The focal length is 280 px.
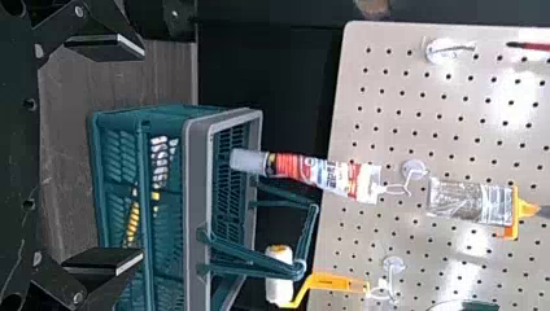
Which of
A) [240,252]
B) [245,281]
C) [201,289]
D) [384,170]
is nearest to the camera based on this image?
[240,252]

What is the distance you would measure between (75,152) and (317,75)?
36.6 cm

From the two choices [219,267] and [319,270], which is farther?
[319,270]

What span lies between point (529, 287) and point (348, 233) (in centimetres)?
28.3

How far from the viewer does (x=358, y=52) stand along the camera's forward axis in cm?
42.1

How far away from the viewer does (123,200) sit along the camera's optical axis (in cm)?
35.2

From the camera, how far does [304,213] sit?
1.737 ft

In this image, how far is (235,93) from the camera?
0.53 meters

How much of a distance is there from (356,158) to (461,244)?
0.712ft

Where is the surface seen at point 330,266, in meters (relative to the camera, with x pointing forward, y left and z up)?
(0.516, -0.101, -0.207)

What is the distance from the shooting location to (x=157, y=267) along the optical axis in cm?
35.8

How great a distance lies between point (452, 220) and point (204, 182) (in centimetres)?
39.0

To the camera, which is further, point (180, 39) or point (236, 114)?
point (180, 39)

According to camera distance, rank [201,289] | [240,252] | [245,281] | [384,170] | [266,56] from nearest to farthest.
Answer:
[240,252] → [201,289] → [384,170] → [266,56] → [245,281]

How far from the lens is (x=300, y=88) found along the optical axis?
495 mm

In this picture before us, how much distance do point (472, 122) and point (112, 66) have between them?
19.70 inches

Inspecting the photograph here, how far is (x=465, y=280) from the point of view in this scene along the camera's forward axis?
46.1 cm

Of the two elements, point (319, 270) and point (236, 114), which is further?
point (319, 270)

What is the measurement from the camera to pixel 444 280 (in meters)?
0.47

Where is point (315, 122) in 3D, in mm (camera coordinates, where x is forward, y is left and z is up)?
(500, -72, 57)

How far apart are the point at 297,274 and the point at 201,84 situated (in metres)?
0.40

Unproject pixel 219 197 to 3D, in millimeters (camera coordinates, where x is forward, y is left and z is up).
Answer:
(517, 102, -80)

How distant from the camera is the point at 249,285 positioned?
59.9 centimetres
